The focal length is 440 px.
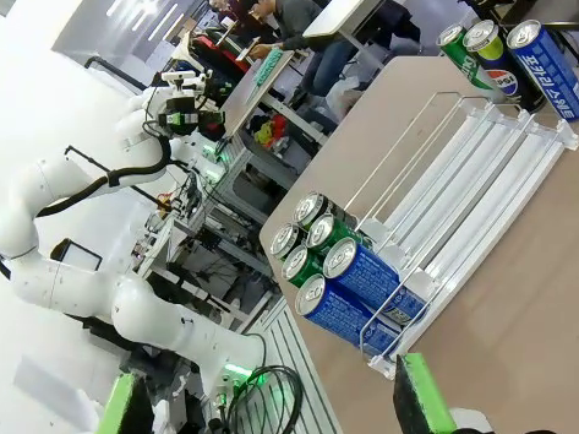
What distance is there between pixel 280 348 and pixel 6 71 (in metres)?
3.915

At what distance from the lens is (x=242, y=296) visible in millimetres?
3366

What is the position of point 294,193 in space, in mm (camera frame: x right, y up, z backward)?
(12, 60, -1111)

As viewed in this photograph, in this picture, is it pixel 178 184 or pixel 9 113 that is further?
pixel 9 113

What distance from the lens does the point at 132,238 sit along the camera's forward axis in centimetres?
263.6

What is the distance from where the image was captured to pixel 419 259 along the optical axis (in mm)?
583

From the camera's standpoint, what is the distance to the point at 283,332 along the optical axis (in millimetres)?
1059

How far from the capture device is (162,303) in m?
0.970

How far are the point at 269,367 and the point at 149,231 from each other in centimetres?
197.5

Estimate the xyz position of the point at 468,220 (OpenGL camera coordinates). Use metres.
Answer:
(0.230, -0.001, -0.544)

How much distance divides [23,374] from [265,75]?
2.020 meters

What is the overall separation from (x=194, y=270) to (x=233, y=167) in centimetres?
115.4

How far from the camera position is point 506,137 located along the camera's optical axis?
0.564 metres

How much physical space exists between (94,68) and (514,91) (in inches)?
178.35

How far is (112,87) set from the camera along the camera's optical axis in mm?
3824

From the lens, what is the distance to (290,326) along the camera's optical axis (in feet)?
3.430

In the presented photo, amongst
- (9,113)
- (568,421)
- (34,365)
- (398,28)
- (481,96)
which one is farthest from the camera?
(9,113)

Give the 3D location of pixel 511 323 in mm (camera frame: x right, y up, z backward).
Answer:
(231, -106, -415)

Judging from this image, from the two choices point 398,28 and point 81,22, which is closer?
point 398,28

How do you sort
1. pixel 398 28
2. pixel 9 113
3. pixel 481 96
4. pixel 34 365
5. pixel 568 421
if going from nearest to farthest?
1. pixel 568 421
2. pixel 481 96
3. pixel 34 365
4. pixel 398 28
5. pixel 9 113

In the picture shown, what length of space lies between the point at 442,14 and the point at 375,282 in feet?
11.188

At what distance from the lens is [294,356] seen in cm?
96.5

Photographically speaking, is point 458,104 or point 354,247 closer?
point 354,247
